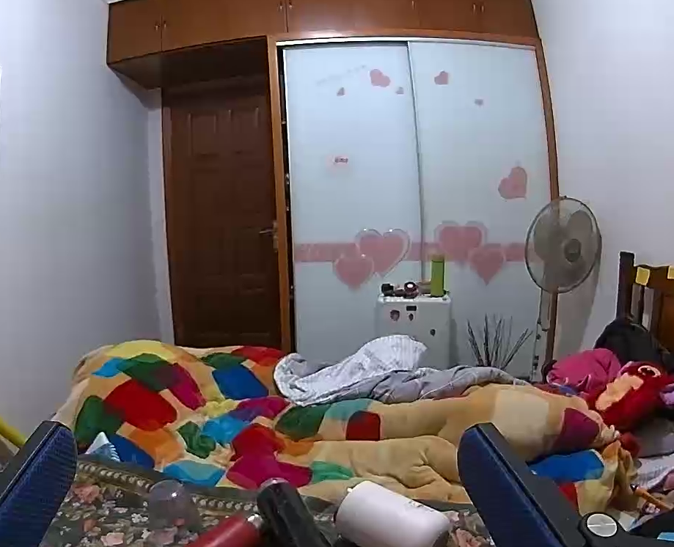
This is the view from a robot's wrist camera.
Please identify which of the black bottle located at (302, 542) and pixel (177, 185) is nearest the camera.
black bottle located at (302, 542)
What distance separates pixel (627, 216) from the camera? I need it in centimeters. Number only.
163.0
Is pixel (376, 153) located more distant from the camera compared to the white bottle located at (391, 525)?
Yes
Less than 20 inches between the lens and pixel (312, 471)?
No
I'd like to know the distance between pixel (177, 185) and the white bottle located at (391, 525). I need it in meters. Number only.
2.959
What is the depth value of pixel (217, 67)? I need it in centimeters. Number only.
268.7
